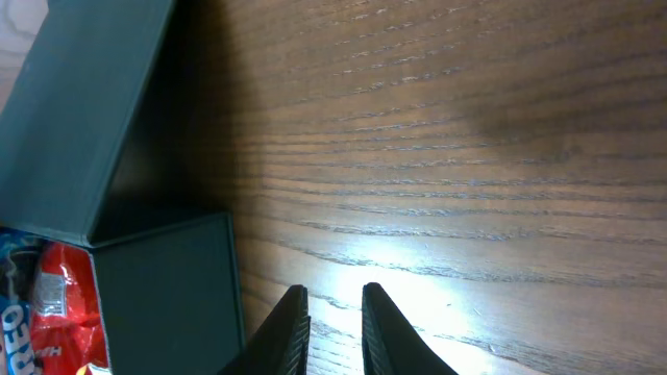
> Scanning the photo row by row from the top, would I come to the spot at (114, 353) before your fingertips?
No.
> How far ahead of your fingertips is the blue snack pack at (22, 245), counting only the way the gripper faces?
Close to 4.8 in.
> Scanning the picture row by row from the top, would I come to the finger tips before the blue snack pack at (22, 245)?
No.
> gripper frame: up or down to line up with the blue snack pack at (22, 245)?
Move down.
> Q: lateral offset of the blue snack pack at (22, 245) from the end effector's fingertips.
Approximately 8.5 in left.
